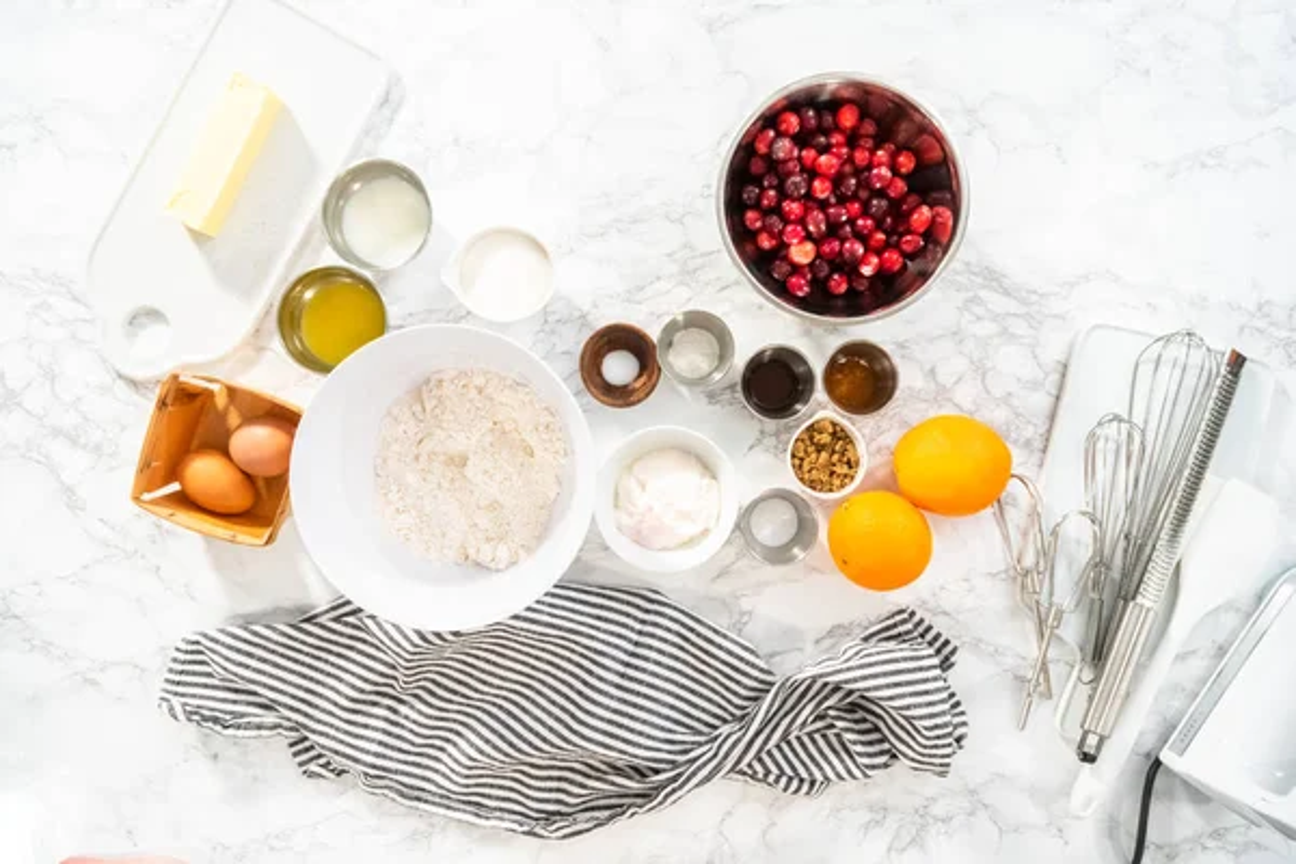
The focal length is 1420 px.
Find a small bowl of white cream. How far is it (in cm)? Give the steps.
Position in the image: (666, 500)
Edge pixels: (631, 564), (700, 435)
Apparent size = sqrt((700 - 631)^2 + (564 - 435)^2) = 146 px
Physical size ≈ 10.9 cm
Depth = focal length * physical size / apparent size = 1420 * 10.9 / 146 = 106.0 cm
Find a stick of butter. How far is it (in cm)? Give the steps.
Position in the image: (223, 156)
Edge pixels: (191, 227), (260, 85)
Apparent size = sqrt((260 - 191)^2 + (227 - 85)^2) = 158 px
Physical size ≈ 11.6 cm
Depth = focal length * physical size / apparent size = 1420 * 11.6 / 158 = 104.3 cm
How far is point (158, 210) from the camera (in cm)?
108.6
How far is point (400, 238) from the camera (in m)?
1.068
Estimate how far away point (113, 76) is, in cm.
109.0
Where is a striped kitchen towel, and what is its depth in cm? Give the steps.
Position in the image: (569, 707)
Edge pixels: (160, 700), (964, 720)
Apparent size = sqrt((964 - 160)^2 + (720 - 700)^2) = 804 px
Physical size ≈ 61.3 cm
Depth = focal length * physical size / apparent size = 1420 * 61.3 / 804 = 108.3 cm
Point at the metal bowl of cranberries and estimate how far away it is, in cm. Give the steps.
Position in the image: (843, 199)
Edge pixels: (750, 117), (934, 284)
Apparent size = sqrt((934 - 750)^2 + (284 - 117)^2) = 248 px
Physical size ≈ 17.4 cm
Depth = focal length * physical size / apparent size = 1420 * 17.4 / 248 = 99.6 cm
